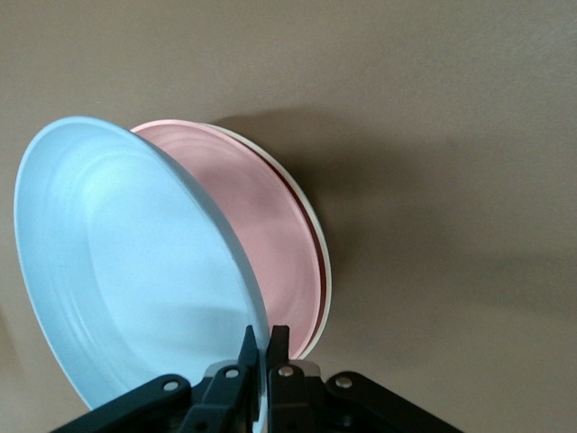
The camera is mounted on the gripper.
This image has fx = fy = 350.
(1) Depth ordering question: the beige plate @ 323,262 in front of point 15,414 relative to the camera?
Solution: Yes.
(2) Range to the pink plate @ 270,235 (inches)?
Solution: Approx. 8.9 inches.
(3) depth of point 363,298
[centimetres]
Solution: Approx. 22.9 centimetres.
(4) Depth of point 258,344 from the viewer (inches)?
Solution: Approx. 5.5 inches.
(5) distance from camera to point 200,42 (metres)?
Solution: Approx. 0.232 metres.
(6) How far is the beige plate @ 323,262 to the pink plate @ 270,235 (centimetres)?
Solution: Approx. 3.8 centimetres.
